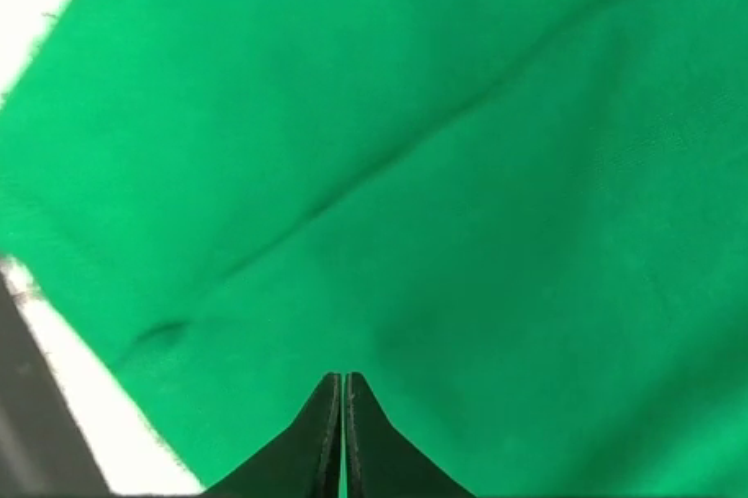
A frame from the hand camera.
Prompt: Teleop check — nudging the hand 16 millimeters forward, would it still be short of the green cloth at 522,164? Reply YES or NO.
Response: YES

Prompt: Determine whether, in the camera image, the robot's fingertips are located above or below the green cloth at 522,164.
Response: below

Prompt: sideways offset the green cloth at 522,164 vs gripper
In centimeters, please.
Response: right: 3.8 centimeters

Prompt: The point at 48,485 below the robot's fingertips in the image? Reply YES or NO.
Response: YES

